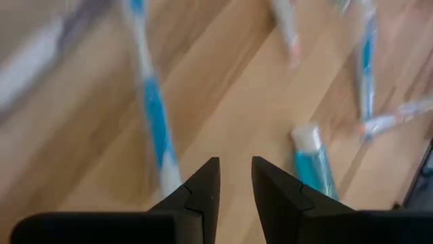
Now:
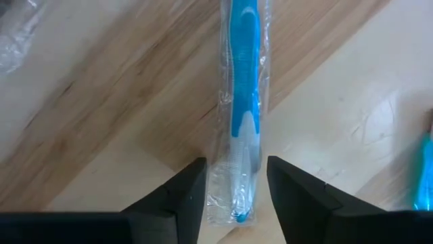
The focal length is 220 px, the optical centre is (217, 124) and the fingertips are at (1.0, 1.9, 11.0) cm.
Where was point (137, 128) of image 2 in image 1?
[96, 173]
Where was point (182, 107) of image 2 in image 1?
[124, 156]
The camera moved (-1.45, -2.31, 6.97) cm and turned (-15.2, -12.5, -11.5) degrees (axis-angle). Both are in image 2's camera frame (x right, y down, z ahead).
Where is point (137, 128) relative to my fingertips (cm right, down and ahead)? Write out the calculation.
Same point in image 1: (96, 173)
Lens distortion: small
Without the rotation = (96, 173) rotated by (15.2, 12.5, 11.5) degrees = (152, 94)
Shift in y = 94 − 128 = -34 px
Pixels from centre = 94 − 124 = -30 px
Depth = (focal length × move down − pixels from centre × move ahead) / shift = (220 × (-2.31) − (-30) × 6.97) / (-34) = (-508.2 − (-209.1)) / (-34) = -299.1 / (-34) = 8.8 cm
Right of the camera = (x − centre x) × depth / focal length = (137 − 217) × 8.8 / 220 = -3.2 cm
Down from the camera = (y − centre y) × depth / focal length = (128 − 124) × 8.8 / 220 = 0.2 cm
From the fingertips = (right, down, depth) − fingertips = (-3.2, 0.2, 8.8) − (1.0, 1.9, 11.0) = (-4.2, -1.7, -2.2) cm
Would closing now pinch that exact spot? no
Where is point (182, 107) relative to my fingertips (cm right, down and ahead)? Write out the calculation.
Same point in image 1: (124, 156)
Lens distortion: small
Without the rotation = (124, 156) rotated by (15.2, 12.5, 11.5) degrees = (178, 84)
Shift in y = 84 − 107 = -23 px
Pixels from centre = 84 − 124 = -40 px
Depth = (focal length × move down − pixels from centre × move ahead) / shift = (220 × (-2.31) − (-40) × 6.97) / (-23) = (-508.2 − (-278.8)) / (-23) = -229.4 / (-23) = 10.0 cm
Right of the camera = (x − centre x) × depth / focal length = (182 − 217) × 10.0 / 220 = -1.6 cm
Down from the camera = (y − centre y) × depth / focal length = (107 − 124) × 10.0 / 220 = -0.8 cm
From the fingertips = (right, down, depth) − fingertips = (-1.6, -0.8, 10.0) − (1.0, 1.9, 11.0) = (-2.6, -2.7, -1.0) cm
Would closing now pinch that exact spot? no
